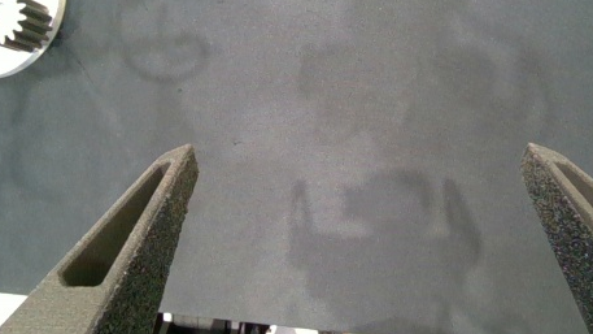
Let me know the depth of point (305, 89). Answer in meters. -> 0.301 meters
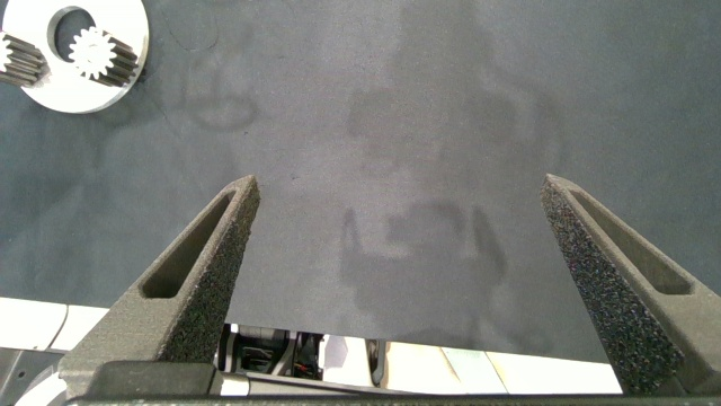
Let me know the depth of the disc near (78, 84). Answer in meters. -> 0.324 meters
